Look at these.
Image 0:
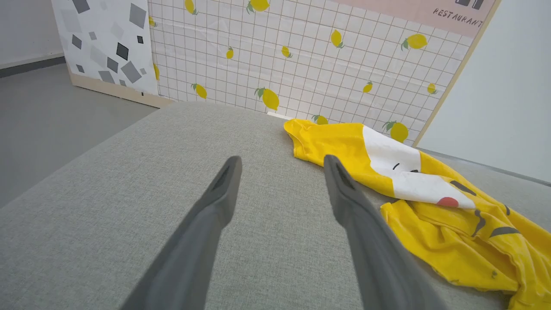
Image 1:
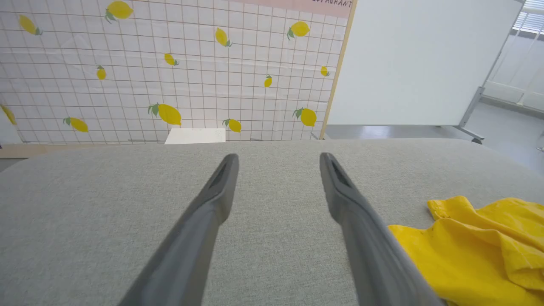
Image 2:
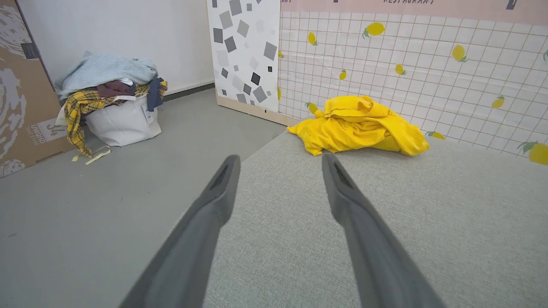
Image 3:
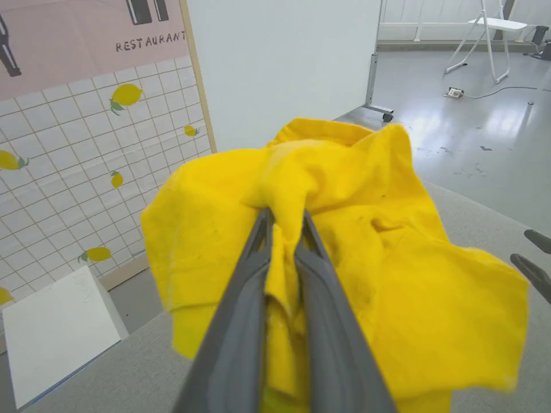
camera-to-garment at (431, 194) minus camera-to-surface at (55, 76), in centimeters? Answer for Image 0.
-95.1 cm
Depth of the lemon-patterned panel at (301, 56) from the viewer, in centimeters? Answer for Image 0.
83.0 cm
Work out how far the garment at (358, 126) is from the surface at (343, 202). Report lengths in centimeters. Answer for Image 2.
32.7 cm
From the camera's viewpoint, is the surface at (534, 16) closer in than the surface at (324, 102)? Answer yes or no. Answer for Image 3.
No
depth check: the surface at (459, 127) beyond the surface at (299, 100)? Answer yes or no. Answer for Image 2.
No
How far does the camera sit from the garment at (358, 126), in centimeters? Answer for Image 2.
37.5 cm
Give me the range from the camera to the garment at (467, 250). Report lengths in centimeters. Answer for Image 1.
19.8 cm
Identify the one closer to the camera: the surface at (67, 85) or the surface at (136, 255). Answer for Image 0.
The surface at (136, 255)
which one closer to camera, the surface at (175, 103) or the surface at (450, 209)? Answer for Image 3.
The surface at (450, 209)
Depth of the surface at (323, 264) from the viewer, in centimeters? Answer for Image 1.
20.1 cm
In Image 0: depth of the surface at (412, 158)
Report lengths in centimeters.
29.9 cm
